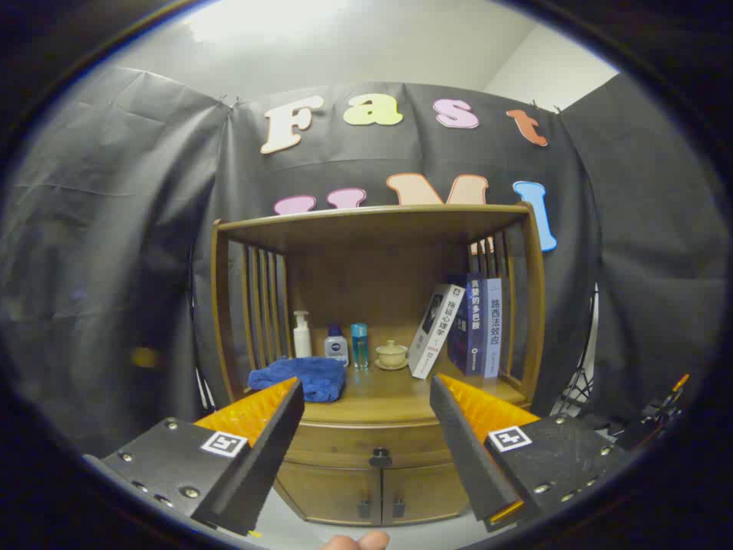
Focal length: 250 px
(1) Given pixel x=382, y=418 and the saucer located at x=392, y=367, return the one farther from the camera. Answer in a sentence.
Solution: Between the saucer located at x=392, y=367 and pixel x=382, y=418, the one that lies farther from the camera is the saucer located at x=392, y=367.
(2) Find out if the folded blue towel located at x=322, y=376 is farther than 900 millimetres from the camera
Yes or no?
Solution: No
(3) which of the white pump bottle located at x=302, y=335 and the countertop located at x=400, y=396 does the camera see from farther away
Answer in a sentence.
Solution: In terms of distance to the camera, between the white pump bottle located at x=302, y=335 and the countertop located at x=400, y=396 the larger belongs to the white pump bottle.
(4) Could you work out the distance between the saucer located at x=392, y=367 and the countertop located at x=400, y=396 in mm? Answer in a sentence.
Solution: distance from the saucer located at x=392, y=367 to the countertop located at x=400, y=396 is roughly 147 millimetres
